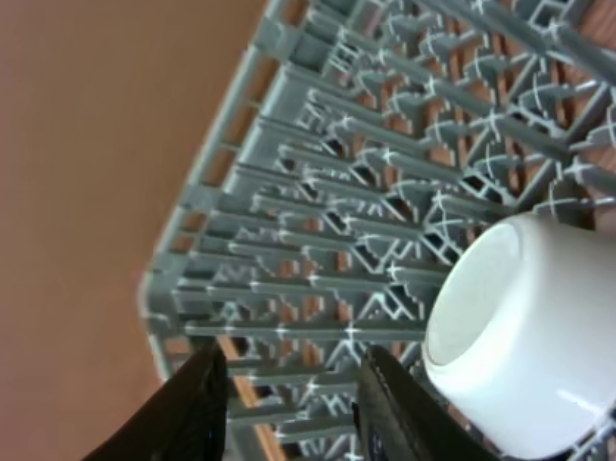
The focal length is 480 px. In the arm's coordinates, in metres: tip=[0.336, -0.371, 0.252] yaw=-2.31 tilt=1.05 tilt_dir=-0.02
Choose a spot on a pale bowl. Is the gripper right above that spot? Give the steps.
Pale bowl: at (538, 336)
Going straight down, the gripper lands at: (582, 352)
Offset right in the image ≈ -0.015 m
Offset up in the image ≈ 0.006 m
Image right, in the arm's axes = (cos(yaw), sin(yaw)) = (cos(-2.31), sin(-2.31)) = (-0.674, -0.739)
Image up, in the arm's axes = (-sin(yaw), cos(yaw)) = (0.739, -0.674)
Move = offset right × image right + offset up × image up = -0.015 × (-0.674, -0.739) + 0.006 × (0.739, -0.674) = (0.015, 0.007) m
New position = tip + move = (0.336, -0.371) + (0.015, 0.007) = (0.351, -0.364) m
Distance to move = √(0.015² + 0.007²) = 0.017 m
Lined up (within 0.02 m)? 0.017 < 0.02, so yes
